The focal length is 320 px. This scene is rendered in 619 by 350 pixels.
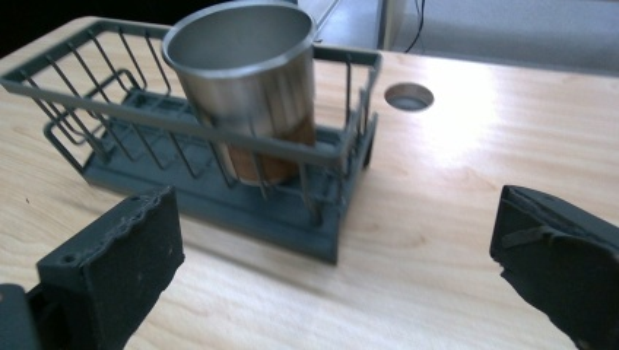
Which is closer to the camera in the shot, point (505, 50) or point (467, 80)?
point (467, 80)

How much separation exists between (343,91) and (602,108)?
239mm

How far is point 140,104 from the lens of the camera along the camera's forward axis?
284 millimetres

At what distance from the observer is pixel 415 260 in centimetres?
21.0

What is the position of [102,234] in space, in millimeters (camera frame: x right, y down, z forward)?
(-41, 12, 63)

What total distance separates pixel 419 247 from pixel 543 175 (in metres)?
0.123

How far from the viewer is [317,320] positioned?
190 mm

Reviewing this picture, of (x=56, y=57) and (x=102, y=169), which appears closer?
(x=56, y=57)

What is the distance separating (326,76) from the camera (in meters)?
0.358

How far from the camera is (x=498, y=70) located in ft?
1.129

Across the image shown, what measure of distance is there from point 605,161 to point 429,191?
0.145 m

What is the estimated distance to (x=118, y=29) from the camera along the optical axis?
249 millimetres

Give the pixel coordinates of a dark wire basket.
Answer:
[116, 115]

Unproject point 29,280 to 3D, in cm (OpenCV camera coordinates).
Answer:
(-19.6, 7.5, 22.2)

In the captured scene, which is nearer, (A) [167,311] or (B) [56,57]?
(A) [167,311]

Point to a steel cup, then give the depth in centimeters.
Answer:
[244, 80], 13.8 centimeters

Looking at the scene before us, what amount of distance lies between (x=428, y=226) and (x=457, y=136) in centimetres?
10.3

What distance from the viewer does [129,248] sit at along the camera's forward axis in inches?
2.58

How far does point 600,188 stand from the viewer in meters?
0.235
